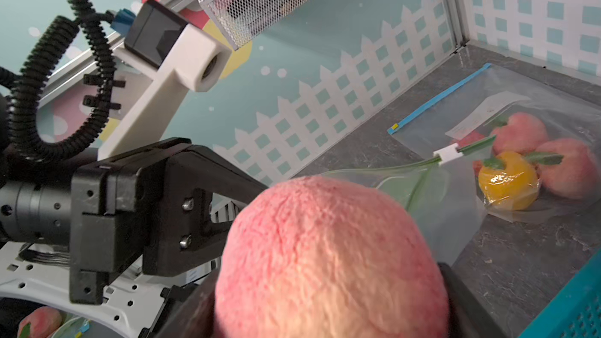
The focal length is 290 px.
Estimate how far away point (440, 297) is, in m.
0.08
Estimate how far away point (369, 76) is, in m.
0.77
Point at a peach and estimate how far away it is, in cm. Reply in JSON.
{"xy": [325, 236], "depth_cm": 7.5}
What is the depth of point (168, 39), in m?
0.17
